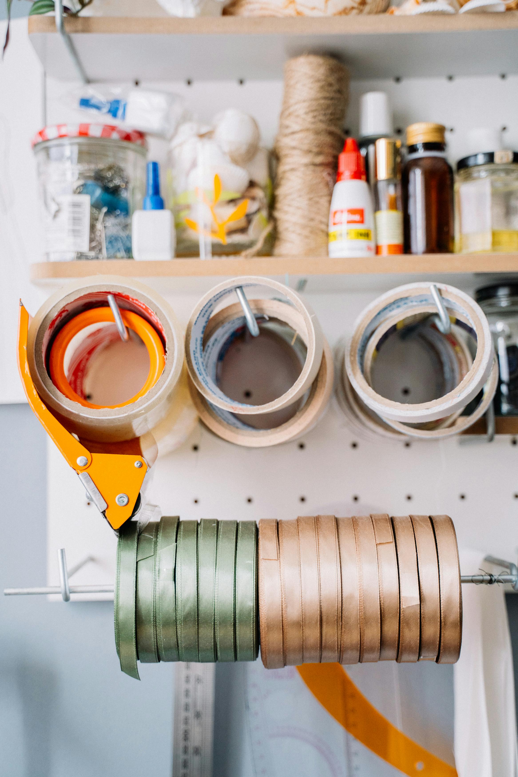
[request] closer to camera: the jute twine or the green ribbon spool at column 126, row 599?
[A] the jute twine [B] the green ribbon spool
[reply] B
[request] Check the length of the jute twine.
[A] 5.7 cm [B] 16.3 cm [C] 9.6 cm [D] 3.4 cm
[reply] B
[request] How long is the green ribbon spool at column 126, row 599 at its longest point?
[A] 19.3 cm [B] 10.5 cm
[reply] B
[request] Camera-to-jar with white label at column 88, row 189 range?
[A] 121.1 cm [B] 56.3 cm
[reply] B
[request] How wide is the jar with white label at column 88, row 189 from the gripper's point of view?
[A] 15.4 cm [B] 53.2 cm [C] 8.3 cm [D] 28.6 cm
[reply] C
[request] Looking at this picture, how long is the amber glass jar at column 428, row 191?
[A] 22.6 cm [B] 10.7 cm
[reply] B
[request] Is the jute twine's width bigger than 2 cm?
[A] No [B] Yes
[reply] B
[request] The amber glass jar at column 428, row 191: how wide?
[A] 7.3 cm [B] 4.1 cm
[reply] B
